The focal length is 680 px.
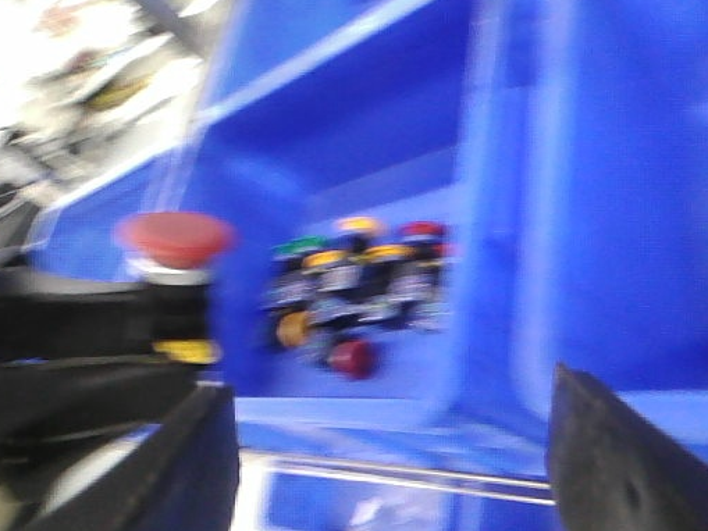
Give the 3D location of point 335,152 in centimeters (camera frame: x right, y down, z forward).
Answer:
(-1.9, -12.1, 72.9)

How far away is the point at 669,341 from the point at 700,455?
0.11 meters

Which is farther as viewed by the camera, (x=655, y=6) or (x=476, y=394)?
(x=655, y=6)

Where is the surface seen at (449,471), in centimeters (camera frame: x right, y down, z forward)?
(7.1, 15.3, 51.2)

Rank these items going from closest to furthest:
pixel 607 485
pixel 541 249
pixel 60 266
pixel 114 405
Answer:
pixel 607 485
pixel 114 405
pixel 541 249
pixel 60 266

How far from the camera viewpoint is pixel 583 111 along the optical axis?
36.1 cm

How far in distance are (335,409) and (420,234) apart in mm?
247

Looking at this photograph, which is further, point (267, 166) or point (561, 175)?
point (267, 166)

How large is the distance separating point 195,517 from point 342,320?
22.50 inches

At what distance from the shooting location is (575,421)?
3.99 inches

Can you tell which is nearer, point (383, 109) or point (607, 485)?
point (607, 485)

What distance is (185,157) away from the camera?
0.73 metres

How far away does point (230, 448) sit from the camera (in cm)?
11.2

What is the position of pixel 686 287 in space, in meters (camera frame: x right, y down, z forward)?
(0.198, 0.013, 0.404)

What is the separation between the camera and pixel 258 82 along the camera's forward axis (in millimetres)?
673

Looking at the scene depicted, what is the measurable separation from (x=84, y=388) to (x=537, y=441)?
0.823ft

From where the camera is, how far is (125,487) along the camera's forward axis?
84 mm

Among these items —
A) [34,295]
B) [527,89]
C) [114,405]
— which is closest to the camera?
[114,405]

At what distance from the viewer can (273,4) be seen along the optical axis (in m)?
0.85

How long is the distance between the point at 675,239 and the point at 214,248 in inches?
11.39

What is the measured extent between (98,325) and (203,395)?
17.1 centimetres

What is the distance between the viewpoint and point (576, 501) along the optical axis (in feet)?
0.34

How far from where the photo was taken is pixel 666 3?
0.45m
